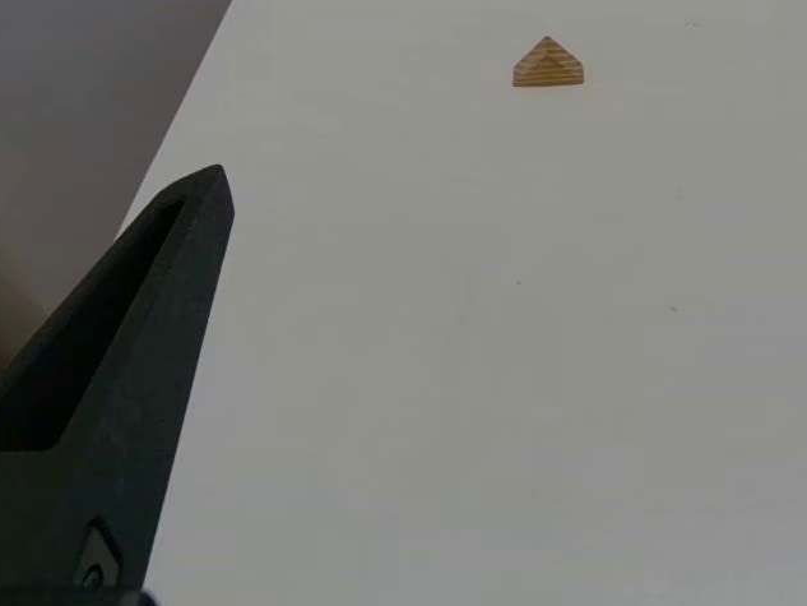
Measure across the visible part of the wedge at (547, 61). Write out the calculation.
Actual span ≈ 4.3 cm
Edges: (518, 62), (581, 60)
Span in pixels = √((581 − 518)² + (62 − 60)²) = 63 px
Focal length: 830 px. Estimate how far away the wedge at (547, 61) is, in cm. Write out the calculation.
Distance = focal length × actual span ÷ span in pixels = 830 × 4.3 ÷ 63 = 56.7 cm
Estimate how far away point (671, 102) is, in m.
0.535
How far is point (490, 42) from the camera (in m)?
0.602
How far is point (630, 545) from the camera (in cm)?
32.5
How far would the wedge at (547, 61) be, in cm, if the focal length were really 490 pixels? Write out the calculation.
Distance = focal length × actual span ÷ span in pixels = 490 × 4.3 ÷ 63 = 33.4 cm
